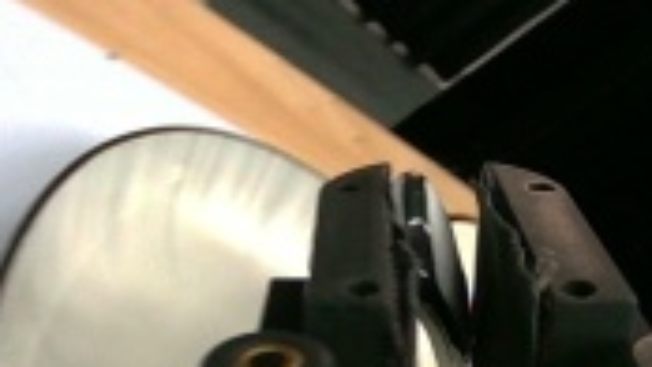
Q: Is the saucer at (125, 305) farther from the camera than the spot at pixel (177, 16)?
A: No
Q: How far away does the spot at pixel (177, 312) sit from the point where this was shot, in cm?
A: Approximately 18.0 centimetres
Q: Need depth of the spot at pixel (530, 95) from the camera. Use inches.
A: Approximately 55.0 inches
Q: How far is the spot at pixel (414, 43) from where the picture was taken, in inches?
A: Approximately 99.4 inches
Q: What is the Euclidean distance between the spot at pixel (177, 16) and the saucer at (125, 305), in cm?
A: Approximately 18.3 centimetres
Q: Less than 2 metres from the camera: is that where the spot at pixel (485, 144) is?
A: Yes
